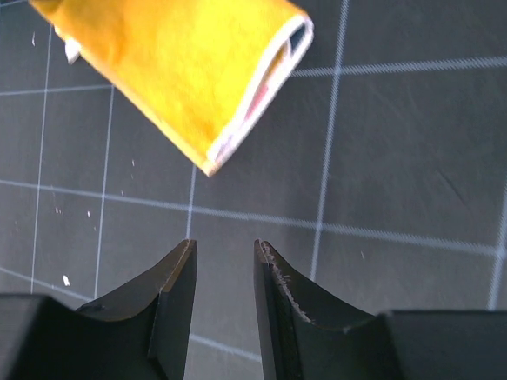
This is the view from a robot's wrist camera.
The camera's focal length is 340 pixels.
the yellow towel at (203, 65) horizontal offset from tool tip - 1.8 cm left
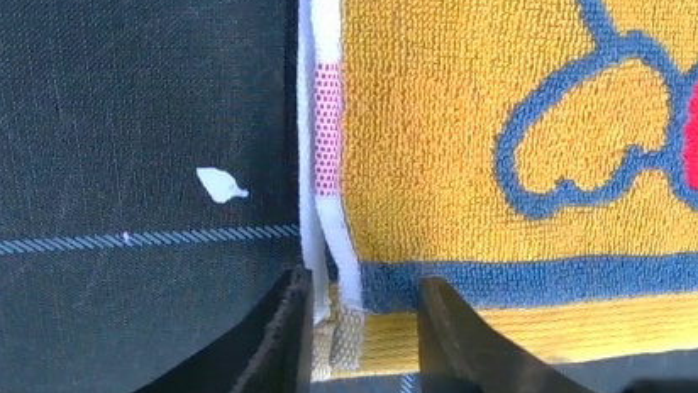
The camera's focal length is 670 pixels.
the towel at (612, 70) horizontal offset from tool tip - 5.7 cm right
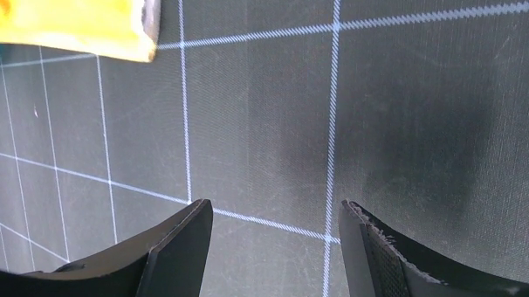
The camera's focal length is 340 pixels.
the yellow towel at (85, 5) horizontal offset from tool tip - 14.5 cm left
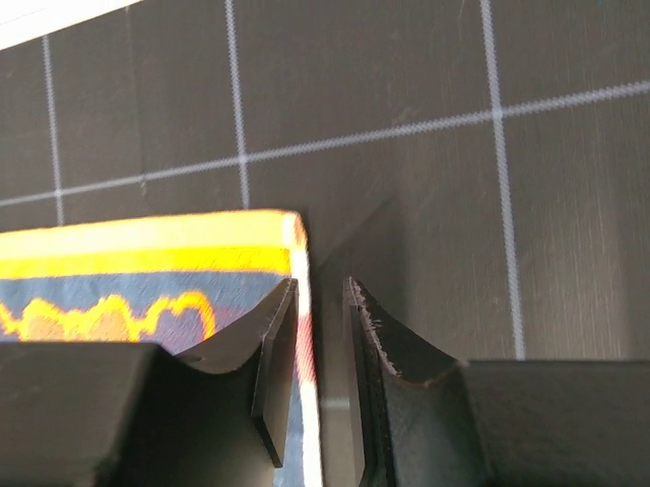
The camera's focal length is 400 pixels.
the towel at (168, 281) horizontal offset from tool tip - 7.0 cm left
